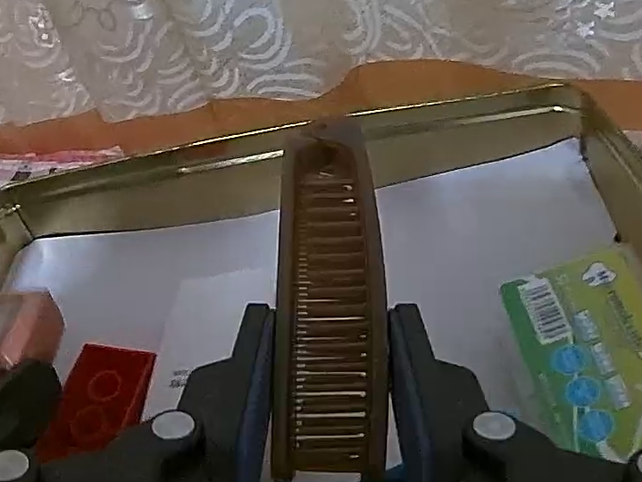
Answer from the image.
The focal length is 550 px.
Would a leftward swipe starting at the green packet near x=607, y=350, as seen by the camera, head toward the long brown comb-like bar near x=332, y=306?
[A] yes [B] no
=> A
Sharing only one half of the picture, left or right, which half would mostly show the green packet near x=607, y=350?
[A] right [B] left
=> A
